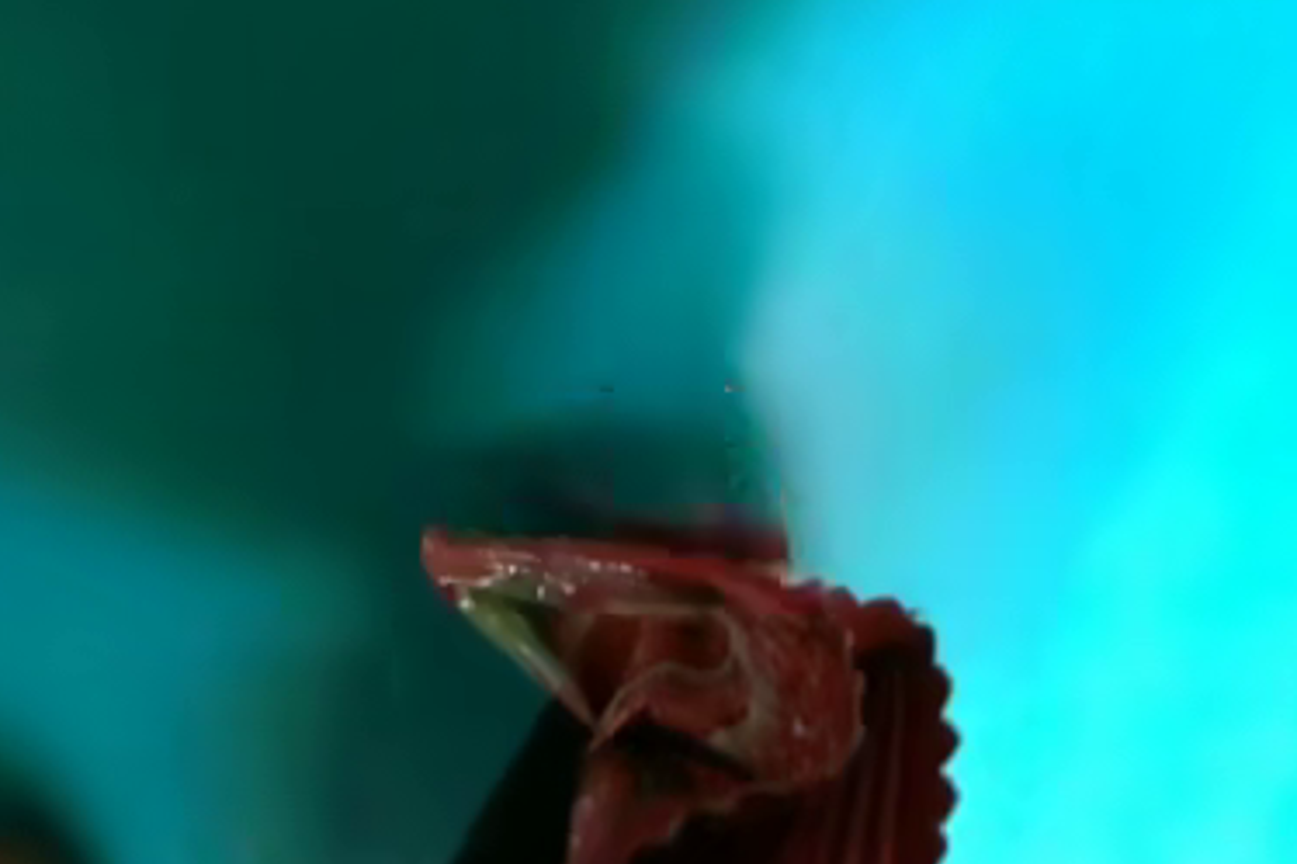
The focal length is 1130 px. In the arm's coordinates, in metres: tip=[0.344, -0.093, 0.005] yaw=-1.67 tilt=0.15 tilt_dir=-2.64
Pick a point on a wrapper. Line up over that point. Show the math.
Wrapper: pixel (719, 716)
Going straight down, the gripper lands at: (597, 650)
Offset right in the image ≈ 0.008 m
Offset up in the image ≈ 0.014 m (measured in the arm's xy plane; from this camera angle, the point appears below the landing spot)
Image right, in the arm's axes = (cos(yaw), sin(yaw)) = (cos(-1.67), sin(-1.67)) = (-0.099, -0.995)
Image up, in the arm's axes = (-sin(yaw), cos(yaw)) = (0.995, -0.099)
Move = offset right · image right + offset up · image up = 0.008 · (-0.099, -0.995) + 0.014 · (0.995, -0.099) = (0.013, -0.009) m
Target = tip + move = (0.344, -0.093) + (0.013, -0.009) = (0.357, -0.102) m
Length of the move = √(0.013² + (-0.009)²) = 0.016 m
Lined up to begin with (within 0.02 m)? 0.016 < 0.02, so yes
